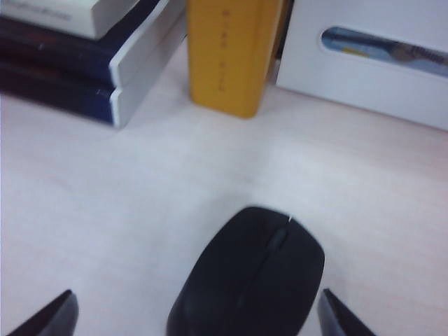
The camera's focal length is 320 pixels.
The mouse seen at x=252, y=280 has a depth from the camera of 157 mm.
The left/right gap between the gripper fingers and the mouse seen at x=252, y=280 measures 20 mm right.
